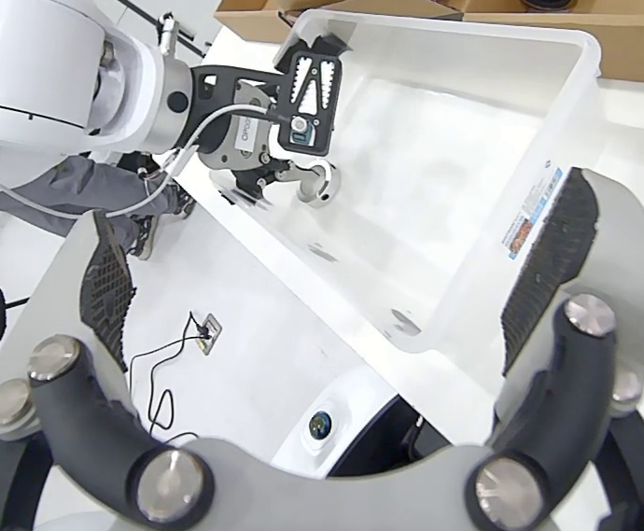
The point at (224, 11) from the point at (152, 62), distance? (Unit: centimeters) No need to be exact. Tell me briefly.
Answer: approx 46 cm
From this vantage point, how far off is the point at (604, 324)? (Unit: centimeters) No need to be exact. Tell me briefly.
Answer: Approximately 7 cm.
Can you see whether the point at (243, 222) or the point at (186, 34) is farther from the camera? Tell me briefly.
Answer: The point at (186, 34), it's more distant.
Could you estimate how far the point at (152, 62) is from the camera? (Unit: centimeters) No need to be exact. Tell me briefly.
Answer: 28 cm from the camera.
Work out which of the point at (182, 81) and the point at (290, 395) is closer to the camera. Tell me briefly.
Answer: The point at (182, 81) is closer.
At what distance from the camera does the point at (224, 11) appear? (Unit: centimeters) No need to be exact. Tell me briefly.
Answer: Close to 65 cm.
